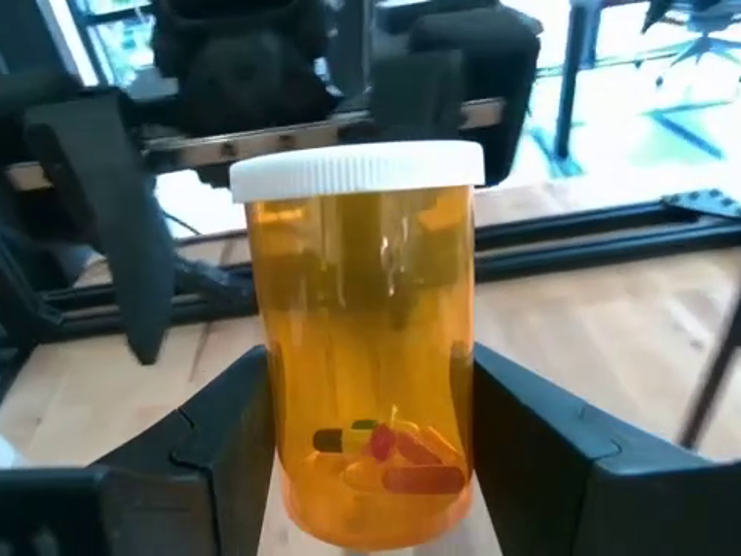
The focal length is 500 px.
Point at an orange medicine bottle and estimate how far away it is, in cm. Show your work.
Pixel: (363, 340)
Opposite edges: (269, 355), (472, 340)
Size in the image = √((472 - 269)² + (355 - 340)²) = 204 px
True size ≈ 3.7 cm
Depth = focal length × true size / size in the image = 500 × 3.7 / 204 = 9.1 cm
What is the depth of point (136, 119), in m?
0.15
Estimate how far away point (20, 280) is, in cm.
49.4
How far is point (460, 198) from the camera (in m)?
0.09
